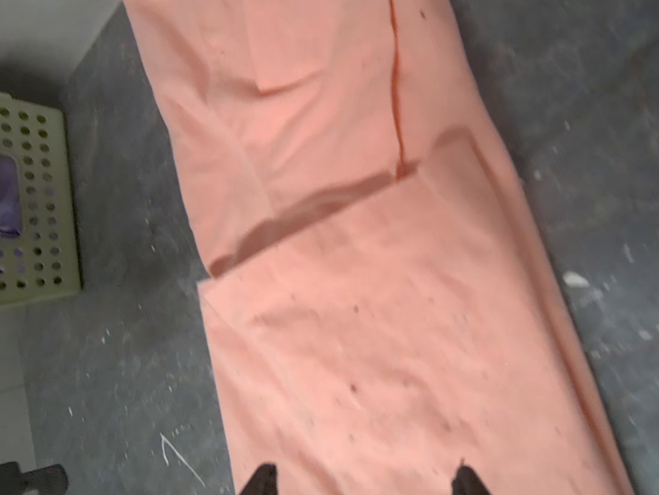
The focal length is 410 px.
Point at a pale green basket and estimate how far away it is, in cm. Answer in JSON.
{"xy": [30, 267], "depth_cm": 41.2}
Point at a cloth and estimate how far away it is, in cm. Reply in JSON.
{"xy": [393, 338], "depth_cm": 21.3}
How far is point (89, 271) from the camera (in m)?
0.439
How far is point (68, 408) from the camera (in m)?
0.484
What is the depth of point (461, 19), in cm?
20.3
